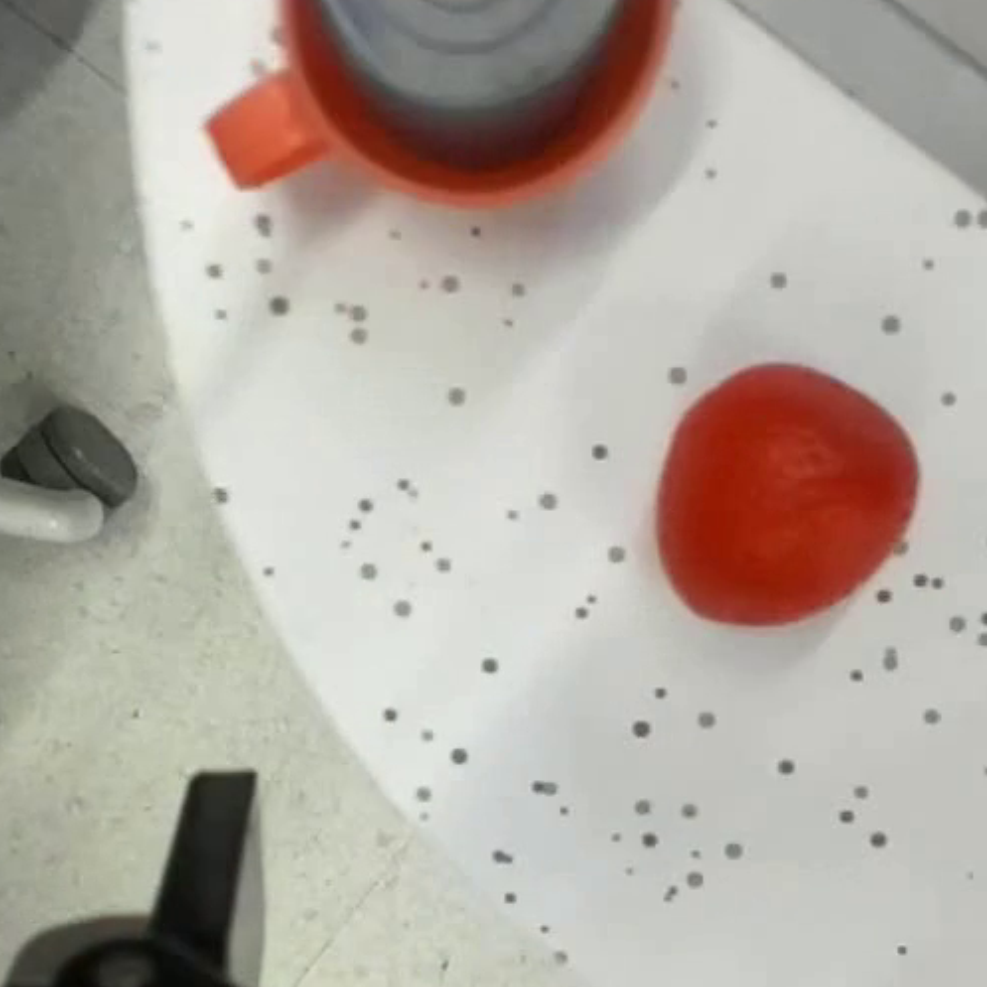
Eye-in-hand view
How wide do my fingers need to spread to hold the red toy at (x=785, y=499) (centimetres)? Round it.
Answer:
4 centimetres
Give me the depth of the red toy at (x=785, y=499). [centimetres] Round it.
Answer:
24 centimetres
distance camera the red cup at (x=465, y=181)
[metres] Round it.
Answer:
0.22 metres
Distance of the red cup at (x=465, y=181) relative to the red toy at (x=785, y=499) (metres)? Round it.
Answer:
0.08 metres
